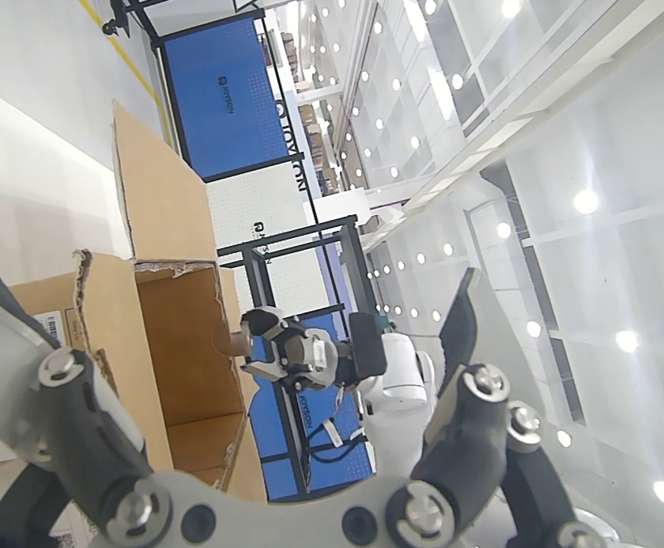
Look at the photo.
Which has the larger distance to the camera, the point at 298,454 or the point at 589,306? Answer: point at 589,306
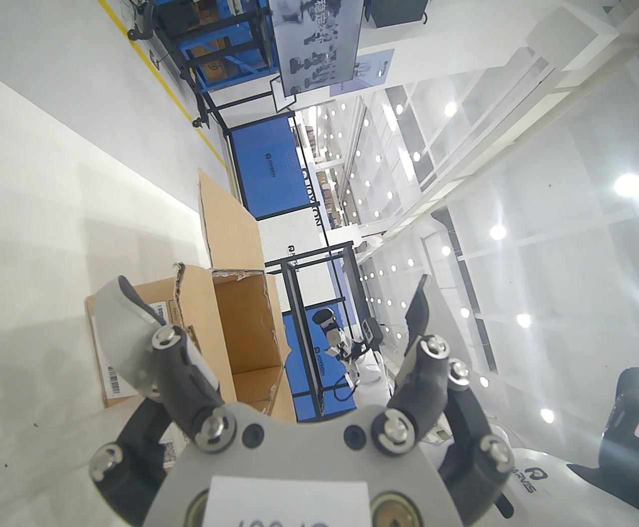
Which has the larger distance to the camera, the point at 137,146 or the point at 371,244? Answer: point at 371,244
